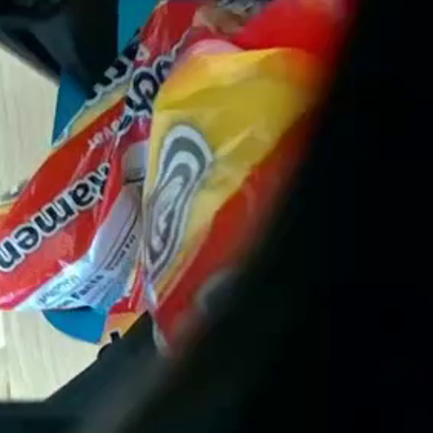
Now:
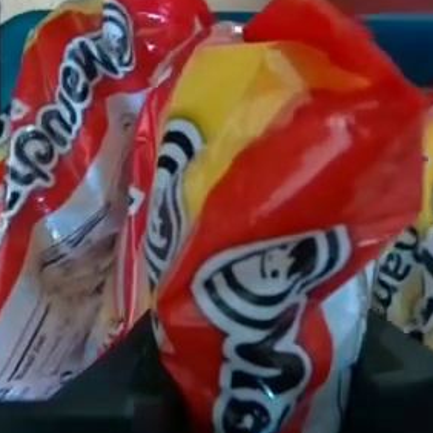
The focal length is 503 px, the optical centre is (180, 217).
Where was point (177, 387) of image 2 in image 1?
on the gripper
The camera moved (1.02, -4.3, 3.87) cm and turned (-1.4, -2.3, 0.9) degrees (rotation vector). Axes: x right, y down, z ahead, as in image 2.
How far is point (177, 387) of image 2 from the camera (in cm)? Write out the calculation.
In image 1: it moves with the camera, so can't triangulate
Estimated depth ≈ 6.3 cm
